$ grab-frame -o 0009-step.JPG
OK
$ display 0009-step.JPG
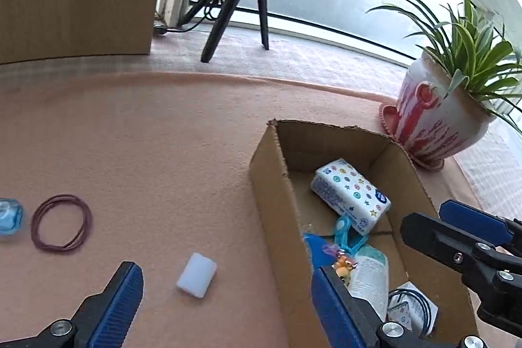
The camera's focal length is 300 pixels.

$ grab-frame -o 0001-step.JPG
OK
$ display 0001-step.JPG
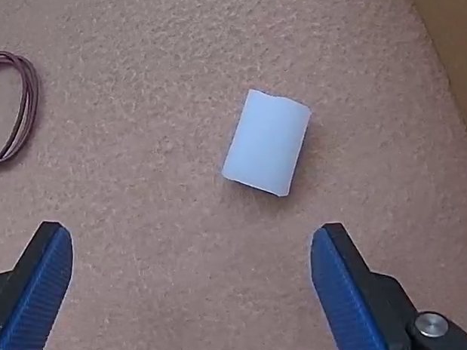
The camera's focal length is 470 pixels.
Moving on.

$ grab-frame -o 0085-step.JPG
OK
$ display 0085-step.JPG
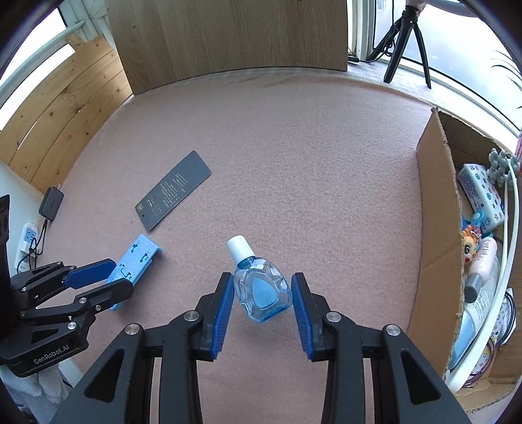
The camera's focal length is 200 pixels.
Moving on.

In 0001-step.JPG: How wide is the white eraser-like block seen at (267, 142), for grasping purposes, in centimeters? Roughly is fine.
2 cm
